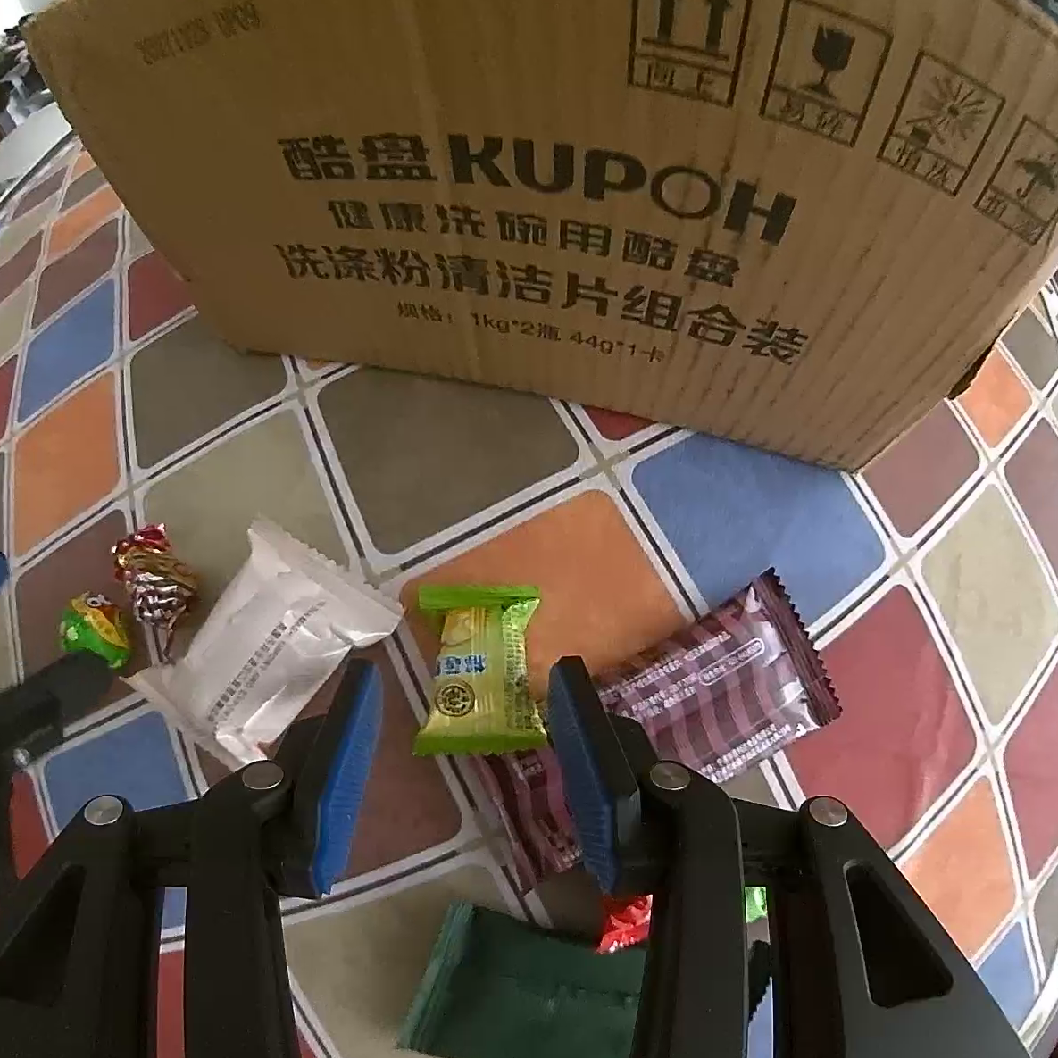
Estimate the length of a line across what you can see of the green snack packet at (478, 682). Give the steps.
Physical size ≈ 4.1 cm
Endpoints: (477, 586), (480, 753)
Apparent size = √((480 - 477)² + (753 - 586)²) = 167 px
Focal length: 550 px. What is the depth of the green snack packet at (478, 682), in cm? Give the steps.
Depth = focal length × physical size / apparent size = 550 × 4.1 / 167 = 13.5 cm
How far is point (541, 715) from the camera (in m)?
0.130
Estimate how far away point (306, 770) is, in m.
0.079
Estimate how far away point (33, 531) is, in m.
0.177
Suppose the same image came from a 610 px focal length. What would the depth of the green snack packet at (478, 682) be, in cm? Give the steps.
Depth = focal length × physical size / apparent size = 610 × 4.1 / 167 = 15.0 cm
